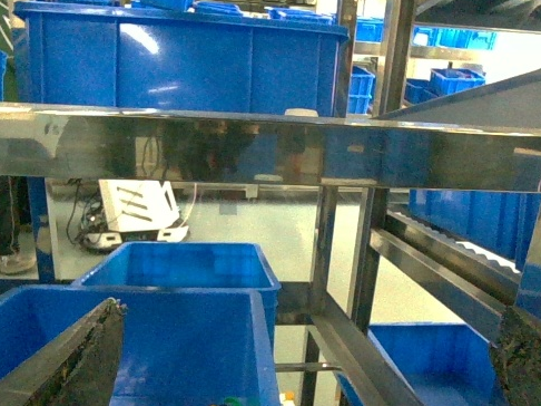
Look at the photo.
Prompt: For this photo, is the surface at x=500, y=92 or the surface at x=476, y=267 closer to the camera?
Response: The surface at x=500, y=92

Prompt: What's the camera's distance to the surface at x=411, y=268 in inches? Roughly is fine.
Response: 32 inches

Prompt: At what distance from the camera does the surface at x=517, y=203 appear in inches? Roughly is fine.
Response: 30 inches

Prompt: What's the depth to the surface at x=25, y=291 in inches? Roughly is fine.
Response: 25 inches

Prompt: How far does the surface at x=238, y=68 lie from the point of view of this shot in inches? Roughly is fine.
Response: 26 inches

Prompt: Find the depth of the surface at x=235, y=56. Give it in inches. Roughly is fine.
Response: 26 inches

